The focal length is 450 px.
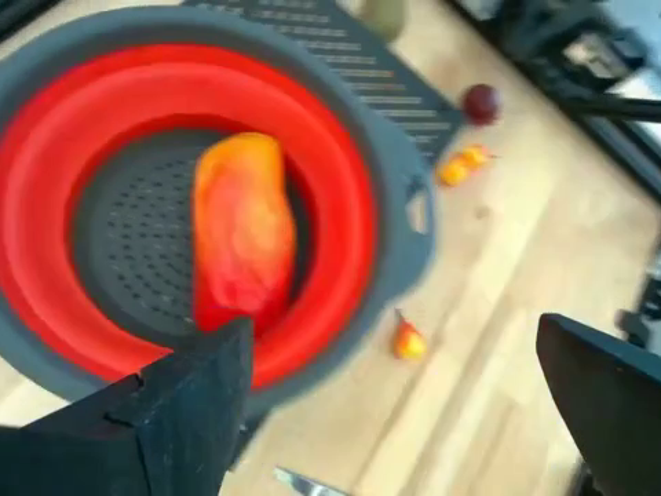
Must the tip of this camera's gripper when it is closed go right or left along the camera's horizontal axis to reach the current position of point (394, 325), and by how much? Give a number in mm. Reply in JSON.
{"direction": "right", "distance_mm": 51}

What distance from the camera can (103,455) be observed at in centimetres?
5.4

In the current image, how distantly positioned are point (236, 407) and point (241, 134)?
0.218 meters

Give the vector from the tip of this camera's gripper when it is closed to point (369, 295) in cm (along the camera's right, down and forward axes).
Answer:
(0.5, 0.4, 12.3)

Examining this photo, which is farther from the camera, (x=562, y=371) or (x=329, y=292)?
(x=329, y=292)

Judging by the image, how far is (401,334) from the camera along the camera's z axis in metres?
0.448

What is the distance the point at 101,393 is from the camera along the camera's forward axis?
69mm

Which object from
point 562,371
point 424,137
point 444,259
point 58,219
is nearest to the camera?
point 562,371

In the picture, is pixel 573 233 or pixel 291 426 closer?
pixel 291 426

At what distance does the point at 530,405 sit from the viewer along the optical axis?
48.8cm

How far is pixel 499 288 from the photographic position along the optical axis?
1.680 feet

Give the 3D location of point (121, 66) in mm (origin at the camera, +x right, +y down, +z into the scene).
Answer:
(-107, -94, 236)

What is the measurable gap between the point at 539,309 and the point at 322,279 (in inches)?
14.66

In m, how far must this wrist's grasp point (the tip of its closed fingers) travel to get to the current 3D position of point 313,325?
0.135

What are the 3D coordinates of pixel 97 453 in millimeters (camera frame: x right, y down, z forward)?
(-27, 24, 53)

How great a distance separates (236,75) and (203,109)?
30 millimetres

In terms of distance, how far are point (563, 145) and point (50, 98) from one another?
600 mm

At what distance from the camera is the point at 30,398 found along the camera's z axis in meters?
0.356

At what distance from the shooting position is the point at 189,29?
0.232 meters

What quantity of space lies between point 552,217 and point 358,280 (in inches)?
16.67

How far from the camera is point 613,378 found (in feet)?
0.253

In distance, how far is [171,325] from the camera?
10.48 inches

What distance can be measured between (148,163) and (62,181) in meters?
0.056

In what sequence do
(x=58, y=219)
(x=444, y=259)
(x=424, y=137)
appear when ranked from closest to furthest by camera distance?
(x=58, y=219) → (x=424, y=137) → (x=444, y=259)

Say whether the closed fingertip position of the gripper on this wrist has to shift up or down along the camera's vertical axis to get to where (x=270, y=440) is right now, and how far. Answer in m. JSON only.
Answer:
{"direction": "down", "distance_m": 0.152}

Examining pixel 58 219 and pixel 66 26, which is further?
pixel 58 219

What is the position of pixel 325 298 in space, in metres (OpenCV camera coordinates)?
(-0.002, 0.028, 0.250)
